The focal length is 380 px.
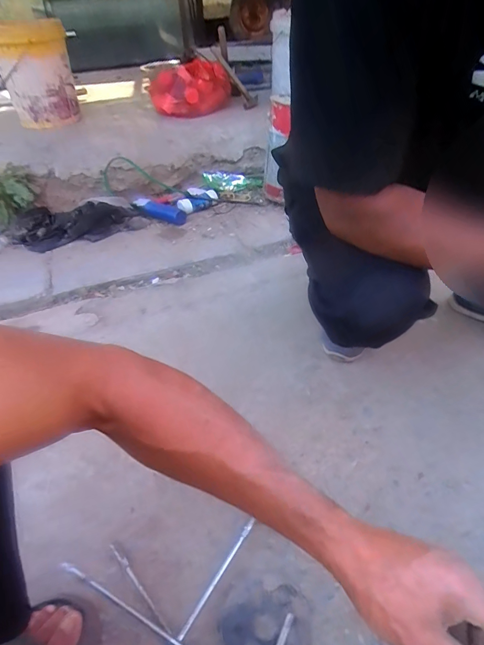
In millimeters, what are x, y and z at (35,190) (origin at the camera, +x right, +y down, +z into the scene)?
(-783, -501, 1436)

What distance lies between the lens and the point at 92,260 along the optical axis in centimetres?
127.9

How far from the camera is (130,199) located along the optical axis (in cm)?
162.1

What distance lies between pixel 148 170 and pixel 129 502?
4.309 ft

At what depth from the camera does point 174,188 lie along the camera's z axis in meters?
1.606

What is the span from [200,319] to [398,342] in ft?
1.566

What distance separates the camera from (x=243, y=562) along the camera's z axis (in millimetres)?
535

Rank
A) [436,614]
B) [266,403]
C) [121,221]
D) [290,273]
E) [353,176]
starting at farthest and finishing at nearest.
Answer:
1. [121,221]
2. [290,273]
3. [266,403]
4. [353,176]
5. [436,614]

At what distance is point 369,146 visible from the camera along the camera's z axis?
1.705ft

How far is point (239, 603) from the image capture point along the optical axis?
493 mm

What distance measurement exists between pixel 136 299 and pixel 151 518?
2.168ft

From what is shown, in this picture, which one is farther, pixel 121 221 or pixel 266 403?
pixel 121 221

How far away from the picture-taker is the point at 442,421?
681 mm

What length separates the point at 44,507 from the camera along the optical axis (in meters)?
0.622

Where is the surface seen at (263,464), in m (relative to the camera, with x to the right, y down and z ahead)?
(0.017, 0.113, 0.301)

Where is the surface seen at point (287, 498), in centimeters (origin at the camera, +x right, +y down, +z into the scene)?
(3.5, 13.6, 29.4)

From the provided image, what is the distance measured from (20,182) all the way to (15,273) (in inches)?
15.43

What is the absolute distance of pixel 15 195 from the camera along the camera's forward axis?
1.406 m

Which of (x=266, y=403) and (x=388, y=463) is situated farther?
(x=266, y=403)

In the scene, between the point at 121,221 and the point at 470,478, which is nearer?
the point at 470,478

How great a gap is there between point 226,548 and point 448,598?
35.5 cm

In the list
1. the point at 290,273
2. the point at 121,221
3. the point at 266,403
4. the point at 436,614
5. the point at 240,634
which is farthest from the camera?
the point at 121,221

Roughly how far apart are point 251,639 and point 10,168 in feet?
5.287
